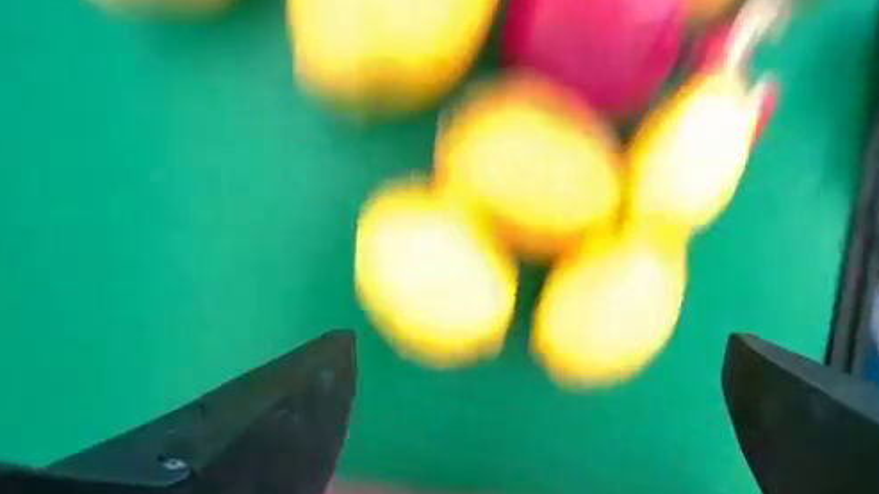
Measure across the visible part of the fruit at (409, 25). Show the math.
True size ≈ 6.8 cm
Opposite edges: (289, 25), (489, 25)
Apparent size = 489 − 289 = 200 px
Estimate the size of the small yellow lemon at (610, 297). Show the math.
True size ≈ 6.7 cm
Opposite edges: (588, 387), (629, 226)
Apparent size = √((629 − 588)² + (387 − 226)²) = 166 px
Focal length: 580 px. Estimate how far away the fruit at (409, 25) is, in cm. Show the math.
Depth = focal length × true size ÷ apparent size = 580 × 6.8 ÷ 200 = 19.7 cm
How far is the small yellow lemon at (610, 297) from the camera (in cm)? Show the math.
Depth = focal length × true size ÷ apparent size = 580 × 6.7 ÷ 166 = 23.4 cm
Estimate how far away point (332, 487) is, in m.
0.25
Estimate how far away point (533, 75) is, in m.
0.21
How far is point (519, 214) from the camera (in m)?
0.21
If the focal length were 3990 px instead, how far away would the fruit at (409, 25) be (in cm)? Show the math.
Depth = focal length × true size ÷ apparent size = 3990 × 6.8 ÷ 200 = 135.7 cm
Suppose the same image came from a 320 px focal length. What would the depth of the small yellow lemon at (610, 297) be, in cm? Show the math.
Depth = focal length × true size ÷ apparent size = 320 × 6.7 ÷ 166 = 12.9 cm
